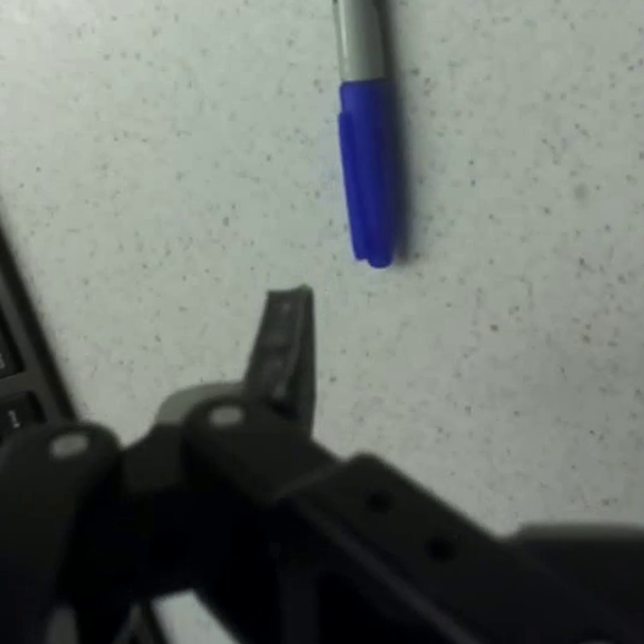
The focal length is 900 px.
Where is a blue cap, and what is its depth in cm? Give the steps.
Position in the image: (365, 94)
Edge pixels: (363, 81), (372, 266)
Span in pixels = sqrt((372 - 363)^2 + (266 - 81)^2) = 185 px
Actual span: about 5.0 cm
Distance from the camera = focal length * actual span / span in pixels = 900 * 5.0 / 185 = 24.3 cm
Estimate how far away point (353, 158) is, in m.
0.237
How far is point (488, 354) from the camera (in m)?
0.245
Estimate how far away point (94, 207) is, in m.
0.294
